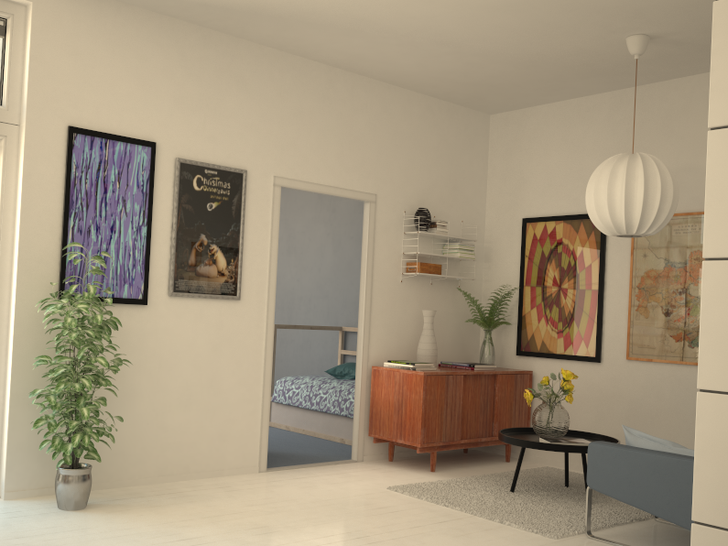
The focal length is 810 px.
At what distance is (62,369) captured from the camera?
4.13m

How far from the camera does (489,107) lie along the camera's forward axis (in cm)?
689

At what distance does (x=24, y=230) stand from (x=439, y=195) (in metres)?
3.37

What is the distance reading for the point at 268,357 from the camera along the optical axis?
5.54 meters

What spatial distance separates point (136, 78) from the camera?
4.92m

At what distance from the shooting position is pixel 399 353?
6385 millimetres

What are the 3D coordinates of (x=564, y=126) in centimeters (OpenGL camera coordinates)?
(160, 116, -655)

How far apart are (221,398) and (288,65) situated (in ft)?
7.65

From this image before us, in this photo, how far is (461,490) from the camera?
5159 millimetres

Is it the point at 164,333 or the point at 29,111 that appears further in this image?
the point at 164,333

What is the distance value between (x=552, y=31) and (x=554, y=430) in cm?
250

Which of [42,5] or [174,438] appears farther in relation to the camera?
[174,438]

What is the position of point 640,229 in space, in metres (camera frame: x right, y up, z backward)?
(1.65, 0.26, -4.89)

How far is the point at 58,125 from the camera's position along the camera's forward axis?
4594 millimetres

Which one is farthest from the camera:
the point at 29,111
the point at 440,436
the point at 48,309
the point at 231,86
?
the point at 440,436

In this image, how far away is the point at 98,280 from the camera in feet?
15.5

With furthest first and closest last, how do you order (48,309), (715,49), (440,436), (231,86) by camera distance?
1. (440,436)
2. (231,86)
3. (48,309)
4. (715,49)

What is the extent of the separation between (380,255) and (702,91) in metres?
2.54

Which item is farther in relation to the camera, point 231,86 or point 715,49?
point 231,86

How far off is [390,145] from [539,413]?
7.75ft

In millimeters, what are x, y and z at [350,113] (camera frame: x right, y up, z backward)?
(-103, 1182, -6053)

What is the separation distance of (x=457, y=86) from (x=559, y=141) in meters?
0.97

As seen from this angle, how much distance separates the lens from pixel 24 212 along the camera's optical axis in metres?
4.46
